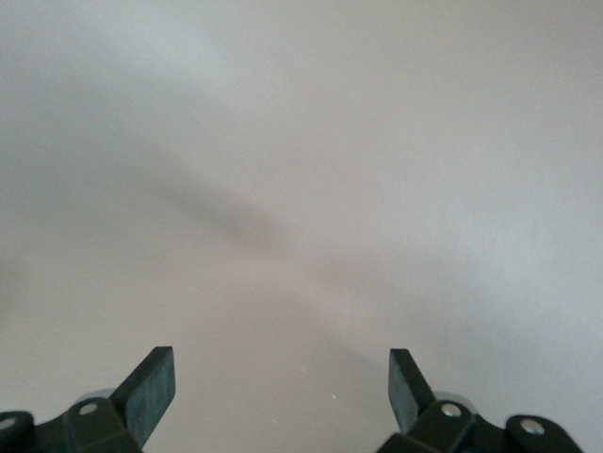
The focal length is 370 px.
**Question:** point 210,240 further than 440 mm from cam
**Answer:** no

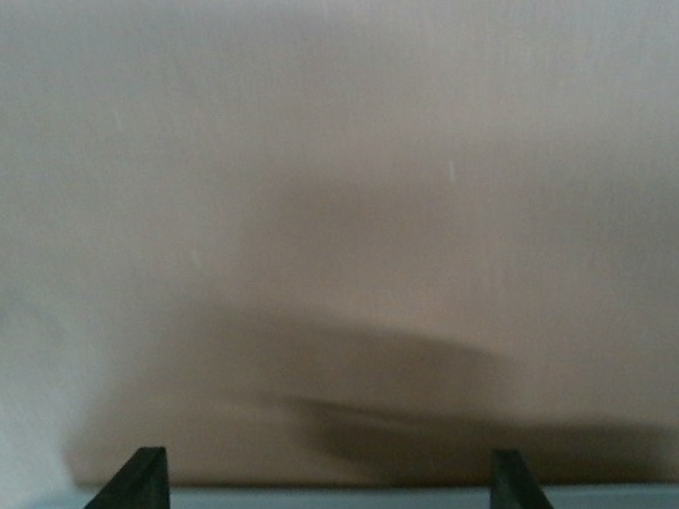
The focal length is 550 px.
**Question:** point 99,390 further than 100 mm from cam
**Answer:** yes

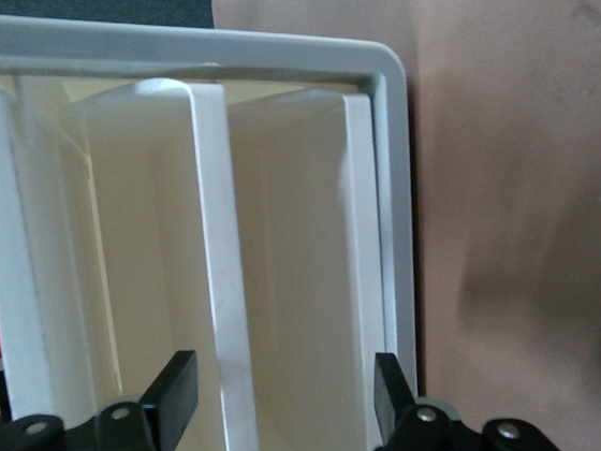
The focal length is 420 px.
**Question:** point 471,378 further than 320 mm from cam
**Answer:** no

